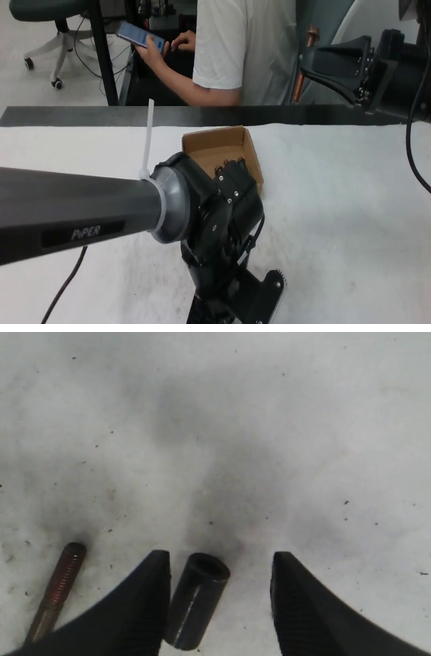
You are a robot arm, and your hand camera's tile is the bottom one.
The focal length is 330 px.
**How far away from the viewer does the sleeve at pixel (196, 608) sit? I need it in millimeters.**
125 millimeters

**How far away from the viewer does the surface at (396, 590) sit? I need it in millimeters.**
128 millimeters

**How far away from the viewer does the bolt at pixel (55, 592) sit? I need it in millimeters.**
146 millimeters

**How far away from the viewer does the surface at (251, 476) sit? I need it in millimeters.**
131 millimeters

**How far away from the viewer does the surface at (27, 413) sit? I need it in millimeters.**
143 millimeters

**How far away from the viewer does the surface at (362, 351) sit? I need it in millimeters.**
116 millimeters

